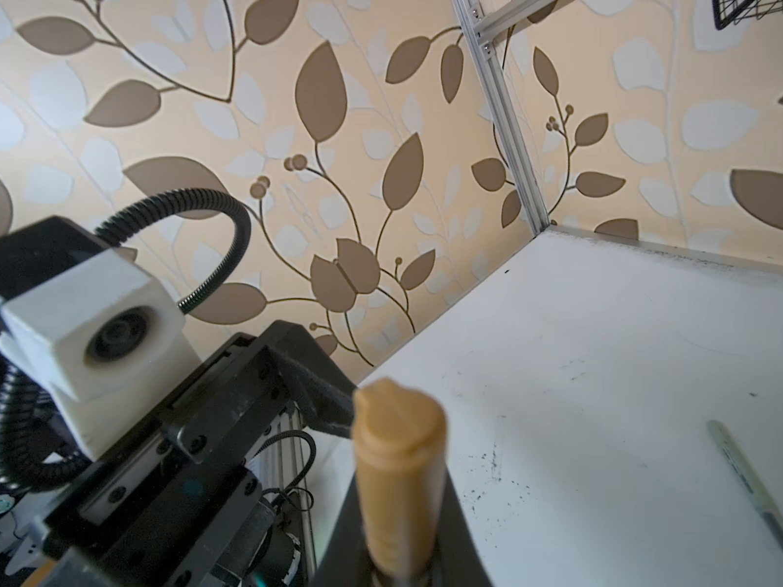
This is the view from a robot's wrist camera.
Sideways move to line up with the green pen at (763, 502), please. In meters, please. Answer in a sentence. Laterally, the green pen at (763, 502) lies away from the gripper tips by 0.320 m to the right.
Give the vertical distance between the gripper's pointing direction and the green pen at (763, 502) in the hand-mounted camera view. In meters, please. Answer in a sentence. In the wrist camera image, the vertical offset of the green pen at (763, 502) from the gripper's pointing line is 0.197 m down.
